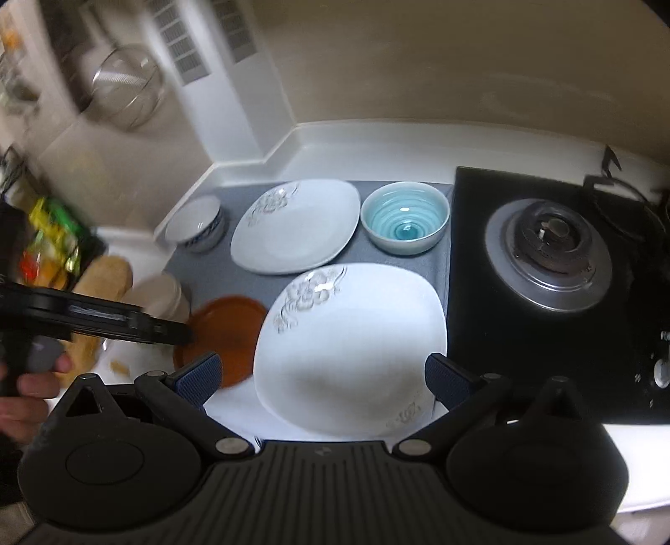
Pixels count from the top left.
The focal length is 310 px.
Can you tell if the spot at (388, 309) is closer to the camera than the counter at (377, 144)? yes
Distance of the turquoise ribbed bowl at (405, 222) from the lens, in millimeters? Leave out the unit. 437
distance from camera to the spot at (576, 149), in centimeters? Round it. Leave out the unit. 41
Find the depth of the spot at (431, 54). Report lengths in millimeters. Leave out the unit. 419
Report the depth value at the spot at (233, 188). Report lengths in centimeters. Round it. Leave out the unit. 62
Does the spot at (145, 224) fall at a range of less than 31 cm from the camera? no
